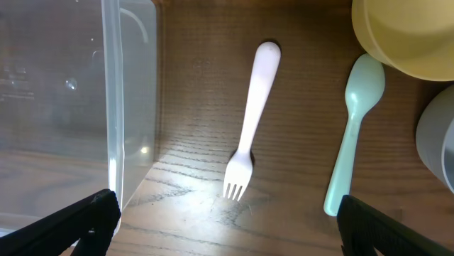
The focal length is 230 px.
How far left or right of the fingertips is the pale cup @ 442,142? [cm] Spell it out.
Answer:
right sixteen centimetres
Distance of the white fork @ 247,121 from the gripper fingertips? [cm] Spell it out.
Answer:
thirteen centimetres
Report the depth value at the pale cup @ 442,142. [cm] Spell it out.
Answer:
seventeen centimetres
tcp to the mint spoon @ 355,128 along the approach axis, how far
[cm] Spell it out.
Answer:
twelve centimetres
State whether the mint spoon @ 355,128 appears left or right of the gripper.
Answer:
right
